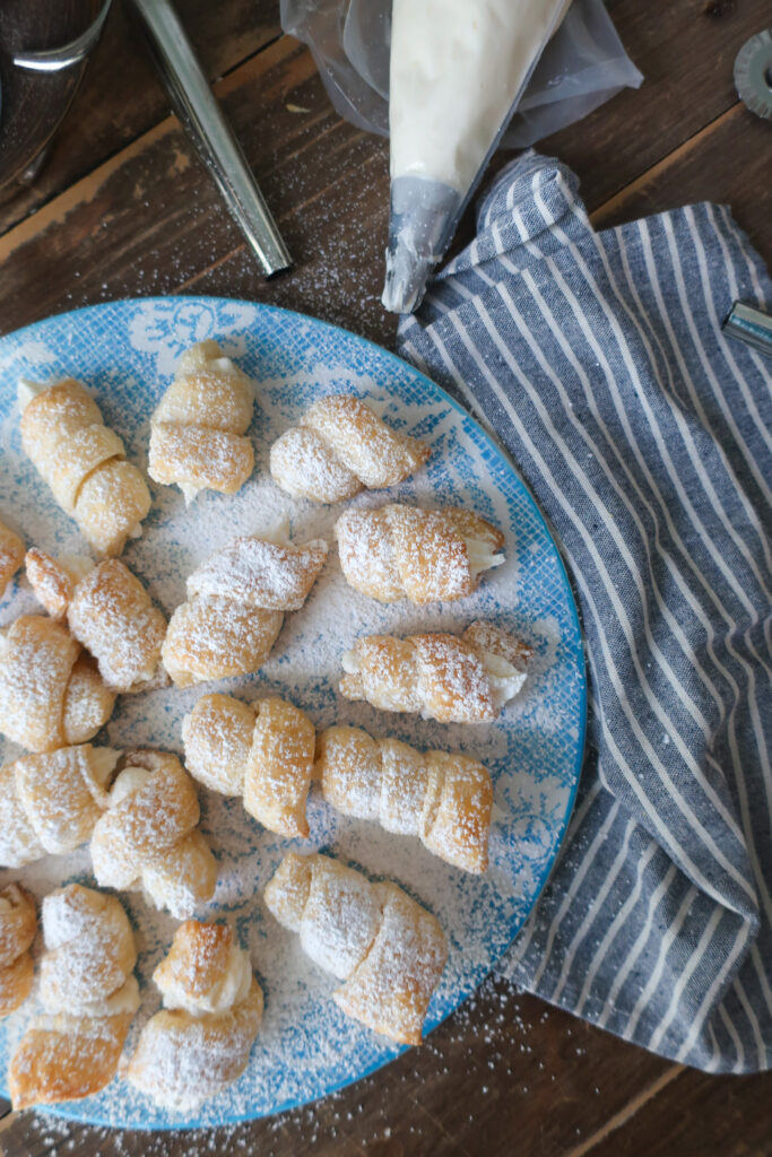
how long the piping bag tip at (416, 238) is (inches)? Along its longest axis, the piping bag tip at (416, 238) measures 2.0 inches.
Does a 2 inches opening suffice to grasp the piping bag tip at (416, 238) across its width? yes
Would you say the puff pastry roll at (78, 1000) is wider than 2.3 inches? no
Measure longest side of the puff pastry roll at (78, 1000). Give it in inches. At full length, the puff pastry roll at (78, 1000) measures close to 3.0 inches.
